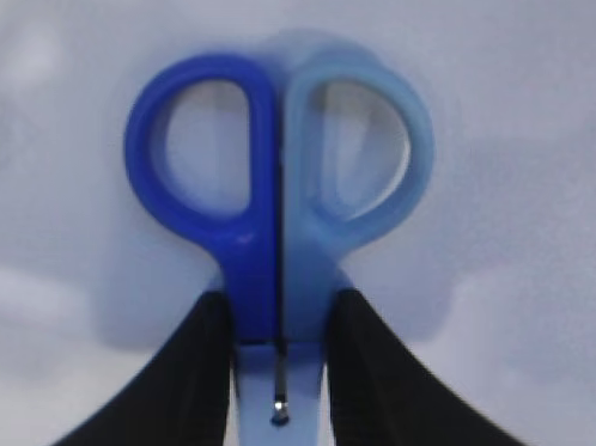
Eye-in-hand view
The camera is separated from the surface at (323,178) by 105 mm.
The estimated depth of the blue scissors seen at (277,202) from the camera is 104 mm.
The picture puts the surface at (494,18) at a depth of 97 mm.
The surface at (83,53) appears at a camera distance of 96 mm.
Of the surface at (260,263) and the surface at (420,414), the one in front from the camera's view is the surface at (420,414).
